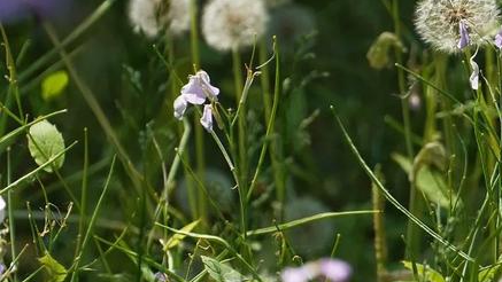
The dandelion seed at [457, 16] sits 111.1 cm from the camera.
